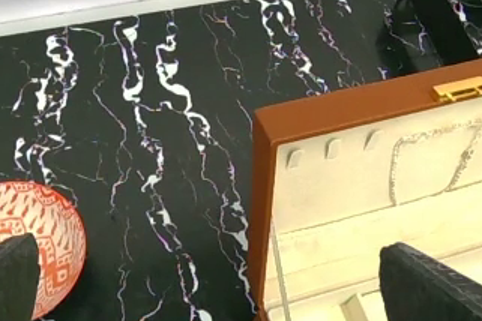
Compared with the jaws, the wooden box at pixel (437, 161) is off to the right.
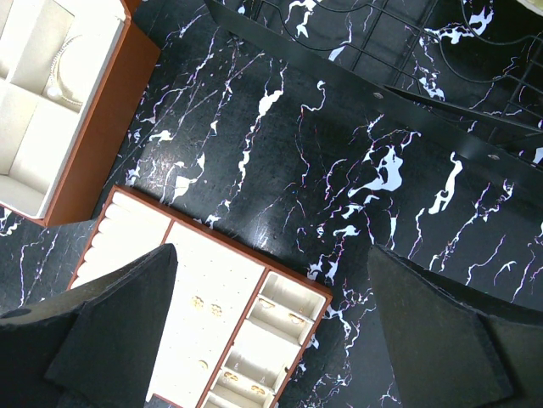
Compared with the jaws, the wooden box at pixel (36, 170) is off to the left.
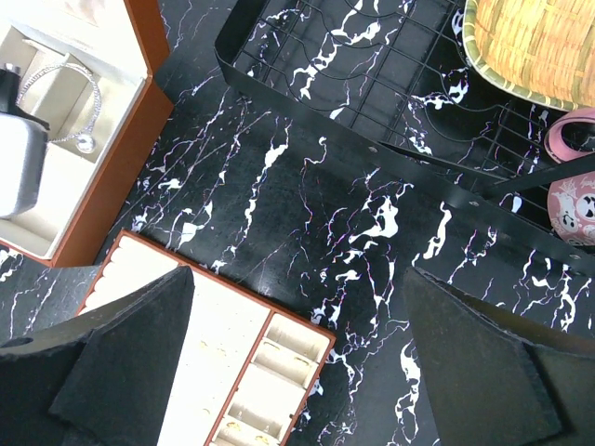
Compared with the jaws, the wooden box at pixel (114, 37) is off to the left.
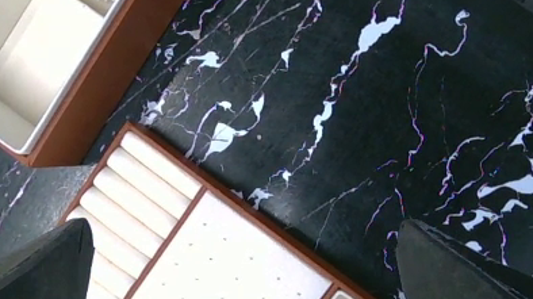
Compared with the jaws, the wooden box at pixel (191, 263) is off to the left.
